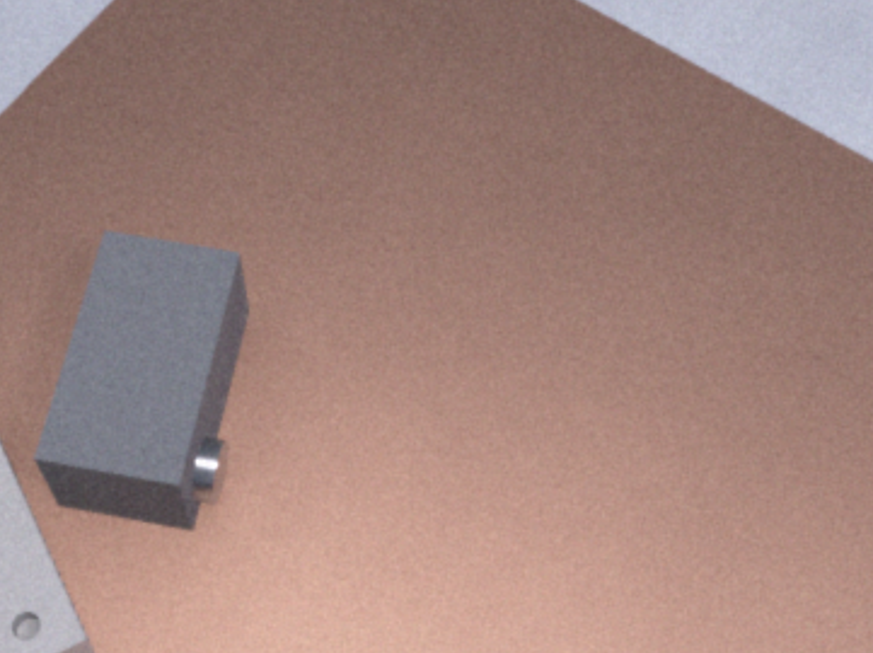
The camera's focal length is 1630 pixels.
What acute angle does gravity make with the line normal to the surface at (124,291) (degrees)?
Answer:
About 0 degrees.
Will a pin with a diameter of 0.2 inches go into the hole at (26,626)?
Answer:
Yes.
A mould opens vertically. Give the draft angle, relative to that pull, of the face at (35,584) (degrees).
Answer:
About 90 degrees.
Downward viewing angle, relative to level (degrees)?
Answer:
About 64 degrees.
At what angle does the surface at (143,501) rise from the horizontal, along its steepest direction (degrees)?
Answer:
About 90 degrees.
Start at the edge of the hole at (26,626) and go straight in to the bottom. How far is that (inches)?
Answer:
About 0.3 inches.
